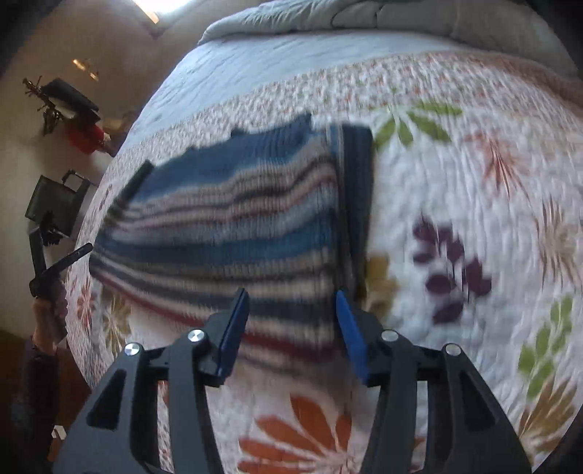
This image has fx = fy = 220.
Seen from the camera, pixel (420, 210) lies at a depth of 16.6 cm.
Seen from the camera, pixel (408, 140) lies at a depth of 19.4 cm.
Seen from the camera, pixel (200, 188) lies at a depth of 26.2 cm.
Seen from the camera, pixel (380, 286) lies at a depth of 16.0 cm.
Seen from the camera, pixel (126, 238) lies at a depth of 31.0 cm.
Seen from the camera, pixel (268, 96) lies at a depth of 34.8 cm.
